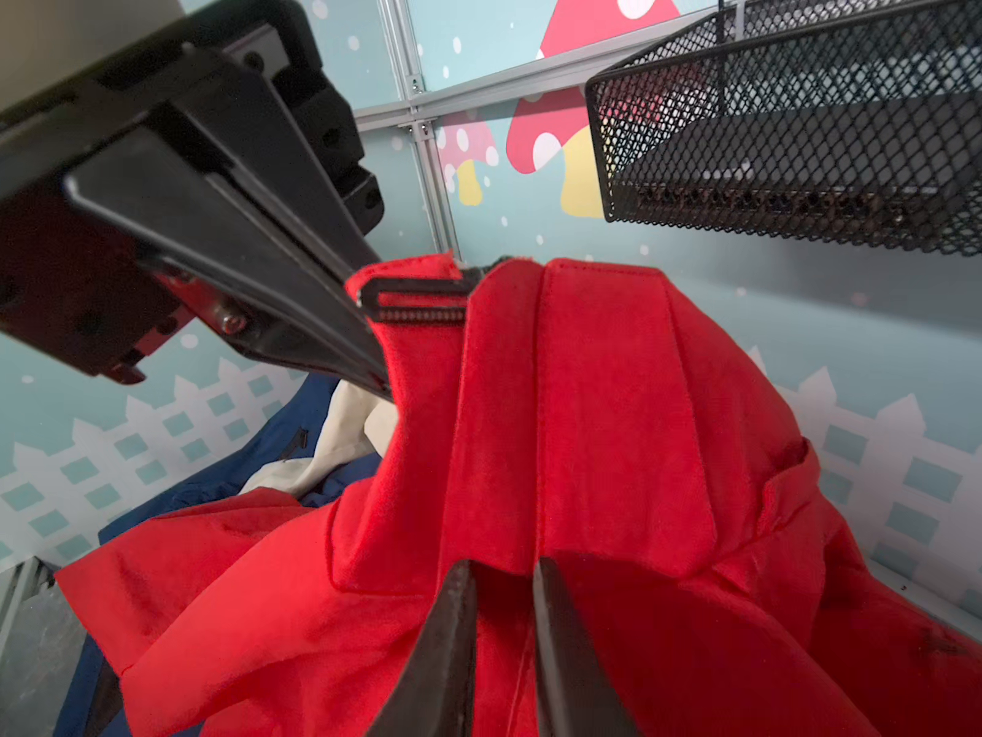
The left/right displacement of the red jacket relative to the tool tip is 0.9 inches to the right.
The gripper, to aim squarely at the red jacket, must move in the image up.
